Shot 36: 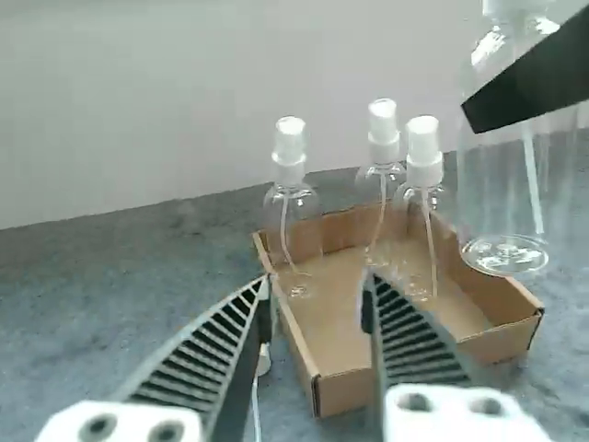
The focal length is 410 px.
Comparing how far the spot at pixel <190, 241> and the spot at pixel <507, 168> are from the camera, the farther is the spot at pixel <190, 241>.
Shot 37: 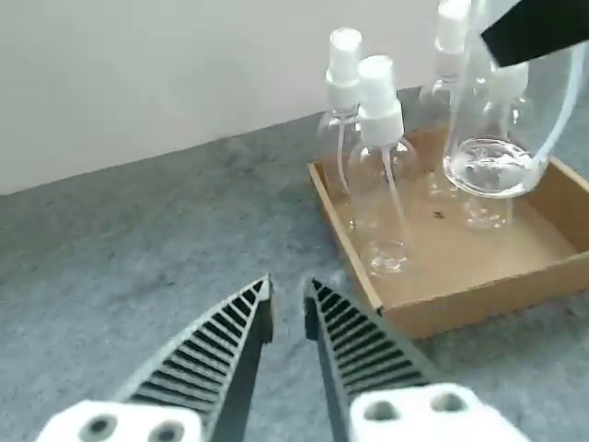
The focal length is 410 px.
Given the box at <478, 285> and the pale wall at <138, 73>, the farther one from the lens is the pale wall.
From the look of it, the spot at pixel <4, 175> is forty-six centimetres from the camera.
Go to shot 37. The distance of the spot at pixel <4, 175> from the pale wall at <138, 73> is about nineteen centimetres.
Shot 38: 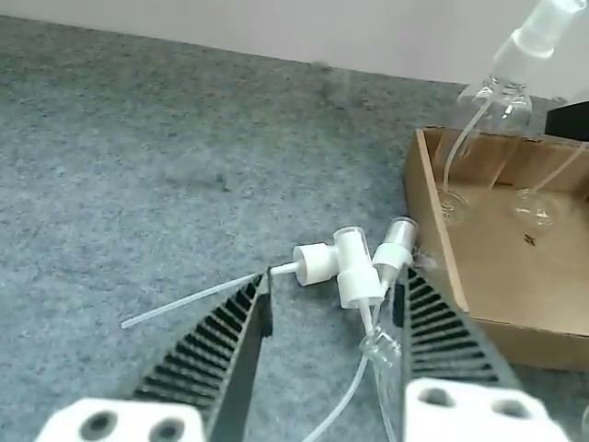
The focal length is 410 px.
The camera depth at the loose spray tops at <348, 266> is twenty-two centimetres.
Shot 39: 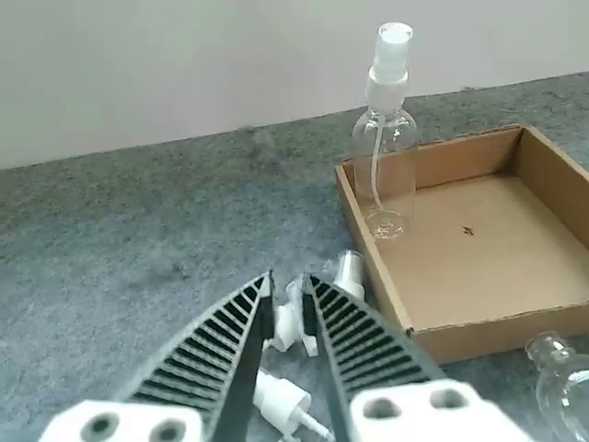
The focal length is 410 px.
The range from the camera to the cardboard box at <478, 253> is twenty-nine centimetres.
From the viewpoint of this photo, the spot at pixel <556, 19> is forty-one centimetres away.
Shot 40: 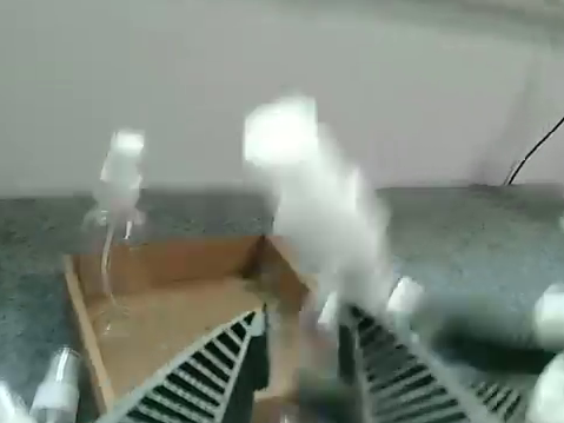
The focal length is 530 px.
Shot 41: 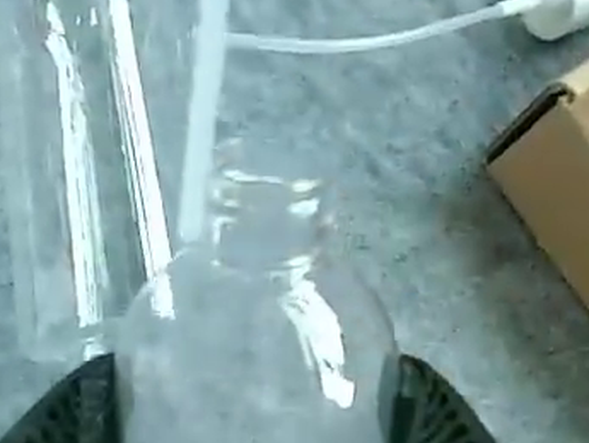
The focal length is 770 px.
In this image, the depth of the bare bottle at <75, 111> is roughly nineteen centimetres.
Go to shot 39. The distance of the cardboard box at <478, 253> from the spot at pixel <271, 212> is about sixteen centimetres.
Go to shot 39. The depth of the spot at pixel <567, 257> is twenty-seven centimetres.
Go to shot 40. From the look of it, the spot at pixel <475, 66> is seventy centimetres from the camera.
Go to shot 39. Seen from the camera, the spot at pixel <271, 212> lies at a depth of thirty-five centimetres.
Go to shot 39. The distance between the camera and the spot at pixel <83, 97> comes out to forty-two centimetres.
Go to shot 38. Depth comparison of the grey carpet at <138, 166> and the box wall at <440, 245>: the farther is the grey carpet.
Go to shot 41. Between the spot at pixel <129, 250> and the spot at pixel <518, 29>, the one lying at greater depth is the spot at pixel <518, 29>.
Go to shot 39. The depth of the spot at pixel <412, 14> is thirty-nine centimetres.
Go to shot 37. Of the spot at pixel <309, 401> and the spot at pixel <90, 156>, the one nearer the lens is the spot at pixel <309, 401>.
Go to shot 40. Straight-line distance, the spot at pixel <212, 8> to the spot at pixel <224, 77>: seven centimetres.
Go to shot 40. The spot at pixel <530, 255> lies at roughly sixty-four centimetres from the camera.
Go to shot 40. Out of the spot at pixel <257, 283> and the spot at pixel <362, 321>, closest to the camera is the spot at pixel <362, 321>.
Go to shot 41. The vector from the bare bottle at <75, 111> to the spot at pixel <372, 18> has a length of nine centimetres.
